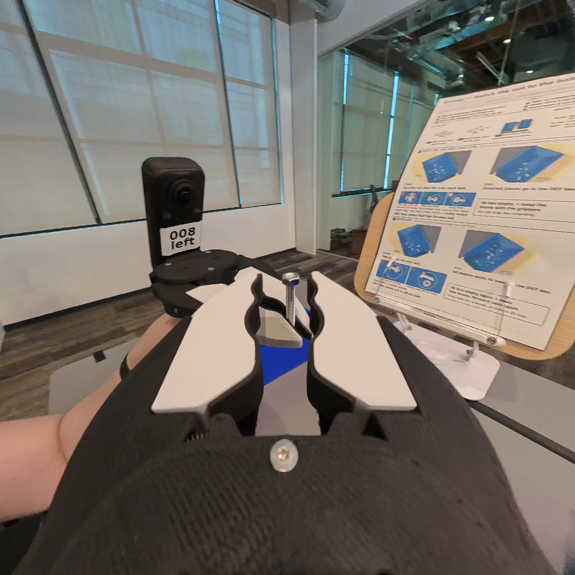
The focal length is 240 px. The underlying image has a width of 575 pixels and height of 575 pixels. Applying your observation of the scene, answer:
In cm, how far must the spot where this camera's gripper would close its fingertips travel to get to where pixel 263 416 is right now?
36.4

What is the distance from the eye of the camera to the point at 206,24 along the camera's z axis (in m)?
2.42

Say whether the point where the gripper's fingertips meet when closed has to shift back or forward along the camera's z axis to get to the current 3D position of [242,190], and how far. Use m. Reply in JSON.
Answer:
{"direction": "forward", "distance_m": 3.019}

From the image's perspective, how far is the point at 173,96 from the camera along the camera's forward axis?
2.42 meters

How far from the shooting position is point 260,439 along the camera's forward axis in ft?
0.17

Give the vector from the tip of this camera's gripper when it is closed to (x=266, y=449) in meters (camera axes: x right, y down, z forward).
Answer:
(-0.003, 0.041, -0.094)

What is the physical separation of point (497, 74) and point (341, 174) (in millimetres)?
2802

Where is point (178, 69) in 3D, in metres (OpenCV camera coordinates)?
(-1.076, -2.153, 2.377)

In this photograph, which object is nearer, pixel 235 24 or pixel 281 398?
pixel 281 398

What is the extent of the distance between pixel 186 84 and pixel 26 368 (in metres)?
2.83

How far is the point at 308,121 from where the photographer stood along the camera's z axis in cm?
309.1

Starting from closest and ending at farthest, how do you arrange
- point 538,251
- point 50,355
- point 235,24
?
point 538,251
point 50,355
point 235,24

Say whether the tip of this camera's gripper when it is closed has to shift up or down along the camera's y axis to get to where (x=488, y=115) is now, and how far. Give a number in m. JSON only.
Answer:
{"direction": "up", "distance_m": 0.302}

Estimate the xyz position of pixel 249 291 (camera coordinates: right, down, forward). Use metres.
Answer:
(-0.017, 0.002, 0.110)

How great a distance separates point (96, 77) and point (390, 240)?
9.564 ft

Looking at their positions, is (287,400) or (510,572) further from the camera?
(287,400)

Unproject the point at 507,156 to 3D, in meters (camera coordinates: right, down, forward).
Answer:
(0.355, -0.211, 0.389)

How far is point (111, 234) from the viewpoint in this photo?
2.34m

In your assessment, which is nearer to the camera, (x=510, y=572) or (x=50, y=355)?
(x=510, y=572)

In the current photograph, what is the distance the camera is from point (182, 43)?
234.5 cm

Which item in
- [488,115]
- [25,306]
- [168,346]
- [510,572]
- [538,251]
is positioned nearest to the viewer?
[510,572]

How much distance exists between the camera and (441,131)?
47.2cm

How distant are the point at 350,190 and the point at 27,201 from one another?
4.45 meters

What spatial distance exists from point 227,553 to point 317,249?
162.46 inches

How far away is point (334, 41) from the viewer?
2655 mm

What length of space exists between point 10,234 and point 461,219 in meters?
3.00

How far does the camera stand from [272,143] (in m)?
3.25
